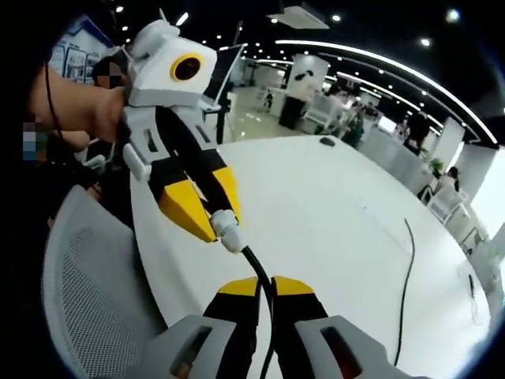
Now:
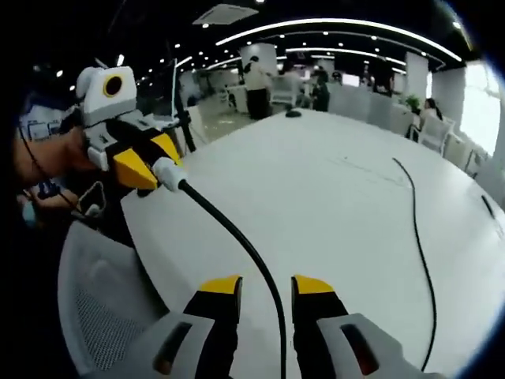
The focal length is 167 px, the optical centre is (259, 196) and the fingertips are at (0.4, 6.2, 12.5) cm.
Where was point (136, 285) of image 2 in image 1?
[127, 274]
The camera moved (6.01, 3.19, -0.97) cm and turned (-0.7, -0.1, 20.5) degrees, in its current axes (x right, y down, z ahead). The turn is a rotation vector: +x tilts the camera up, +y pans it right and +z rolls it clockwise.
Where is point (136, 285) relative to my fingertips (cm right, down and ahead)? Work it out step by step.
Same point in image 1: (127, 274)
Lens distortion: too large to triangulate
Depth ≈ 21.3 cm
Right of the camera ≈ -22.9 cm
Down from the camera ≈ 16.6 cm
From the fingertips = (right, down, depth) - fingertips = (-22.9, 16.6, 21.3) - (0.4, 6.2, 12.5) = (-23.3, 10.4, 8.8) cm
Between the fingers? no
